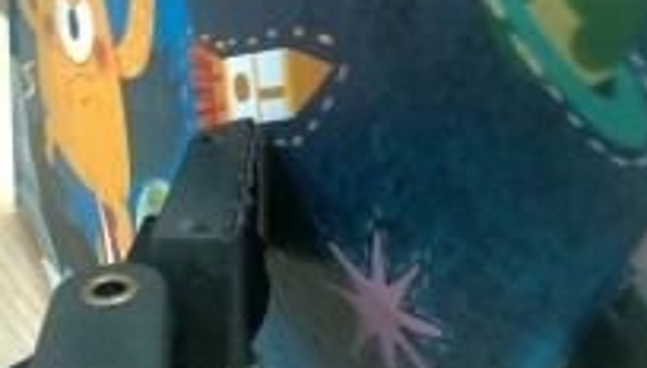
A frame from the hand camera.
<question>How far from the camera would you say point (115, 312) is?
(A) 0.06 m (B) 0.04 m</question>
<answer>(A)</answer>
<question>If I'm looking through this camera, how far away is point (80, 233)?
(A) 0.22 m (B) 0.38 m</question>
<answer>(A)</answer>
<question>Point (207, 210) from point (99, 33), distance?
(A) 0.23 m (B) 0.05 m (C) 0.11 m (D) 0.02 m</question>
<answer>(C)</answer>
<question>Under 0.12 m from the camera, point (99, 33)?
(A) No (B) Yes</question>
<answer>(A)</answer>
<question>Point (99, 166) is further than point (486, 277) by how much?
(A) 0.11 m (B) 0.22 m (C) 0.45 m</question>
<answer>(A)</answer>
